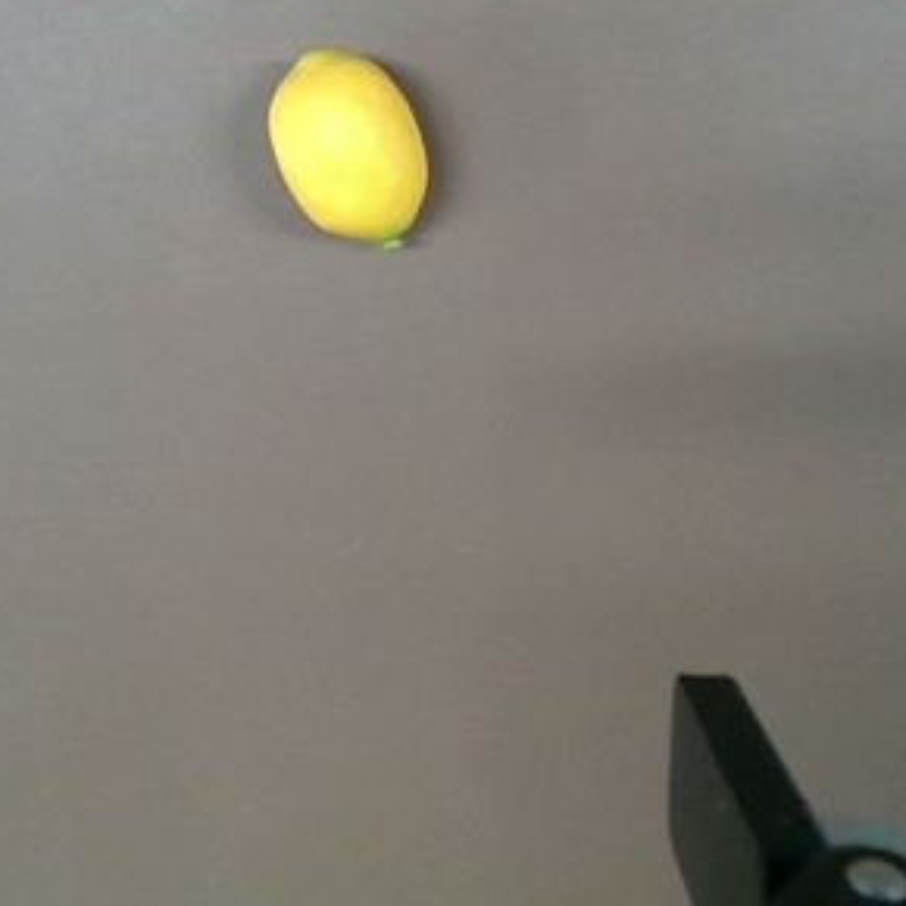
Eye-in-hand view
Relative to the camera, the lemon near <338, 120> sits at a depth of 51.4 centimetres.
The real-world width of the lemon near <338, 120> is close to 6.5 centimetres.
